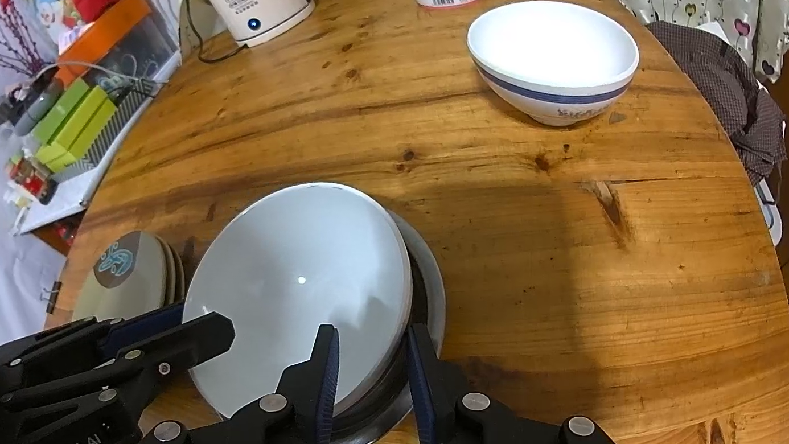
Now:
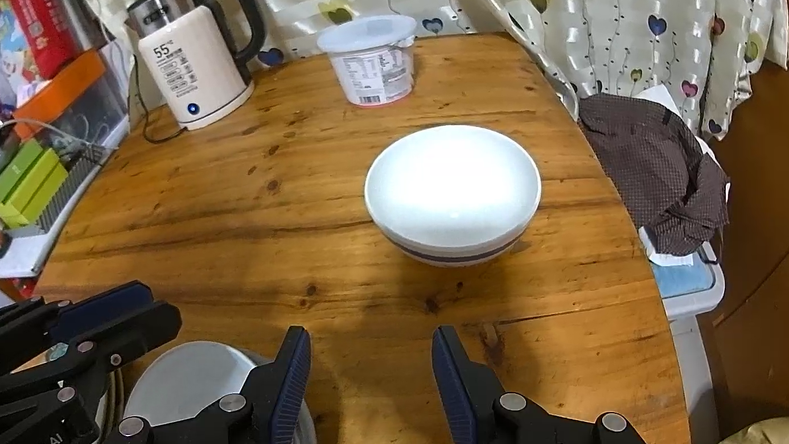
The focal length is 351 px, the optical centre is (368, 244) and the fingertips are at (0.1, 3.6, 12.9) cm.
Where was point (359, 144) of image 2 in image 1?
[438, 36]
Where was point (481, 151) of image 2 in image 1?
[572, 23]
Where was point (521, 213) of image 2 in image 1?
[623, 69]
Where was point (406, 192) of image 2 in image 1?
[507, 49]
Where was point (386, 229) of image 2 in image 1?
[499, 69]
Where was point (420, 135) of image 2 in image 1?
[512, 7]
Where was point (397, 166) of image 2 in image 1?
[494, 29]
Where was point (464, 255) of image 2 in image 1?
[580, 94]
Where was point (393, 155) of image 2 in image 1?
[488, 21]
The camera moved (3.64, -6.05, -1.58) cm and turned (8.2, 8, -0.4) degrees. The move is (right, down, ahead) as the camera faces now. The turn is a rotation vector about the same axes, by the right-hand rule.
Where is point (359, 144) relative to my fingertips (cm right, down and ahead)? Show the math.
In image 1: (438, 36)
Lens distortion: too large to triangulate
Depth by eye ≈ 35.2 cm
Right of the camera ≈ -0.9 cm
Down from the camera ≈ -10.3 cm
Offset = (right, down, depth) − fingertips = (-0.9, -10.3, 35.2) − (0.1, 3.6, 12.9) = (-1.0, -13.9, 22.3) cm
Would closing now pinch that exact spot? no
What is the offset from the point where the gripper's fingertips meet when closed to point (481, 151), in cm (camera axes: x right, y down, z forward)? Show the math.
In image 1: (572, 23)
Lens distortion: too large to triangulate
Depth by eye ≈ 23.3 cm
Right of the camera ≈ 8.0 cm
Down from the camera ≈ -6.6 cm
Offset = (right, down, depth) − fingertips = (8.0, -6.6, 23.3) − (0.1, 3.6, 12.9) = (7.9, -10.2, 10.4) cm
Would closing now pinch that exact spot? no
